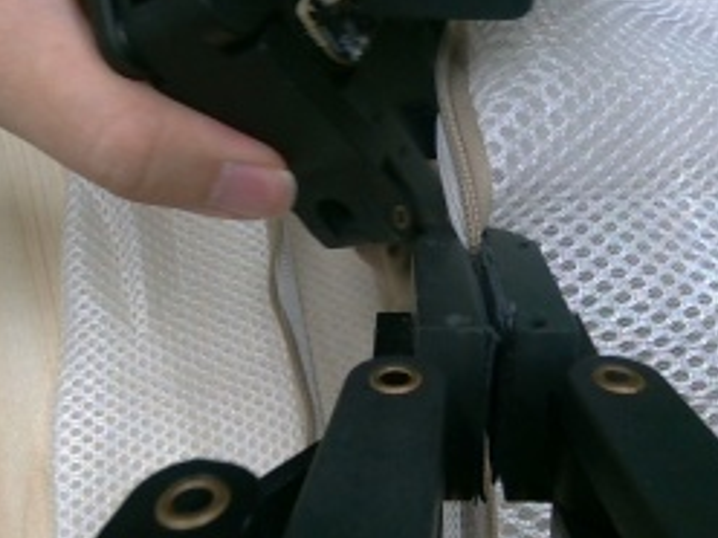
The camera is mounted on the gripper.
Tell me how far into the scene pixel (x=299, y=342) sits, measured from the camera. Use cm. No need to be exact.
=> 22 centimetres
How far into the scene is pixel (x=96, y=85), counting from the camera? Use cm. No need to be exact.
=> 11 centimetres
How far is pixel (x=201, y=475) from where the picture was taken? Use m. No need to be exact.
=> 0.06 metres
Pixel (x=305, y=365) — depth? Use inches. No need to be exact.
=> 8 inches
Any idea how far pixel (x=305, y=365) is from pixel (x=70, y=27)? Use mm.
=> 133 millimetres
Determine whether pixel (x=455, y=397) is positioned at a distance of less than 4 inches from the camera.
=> yes
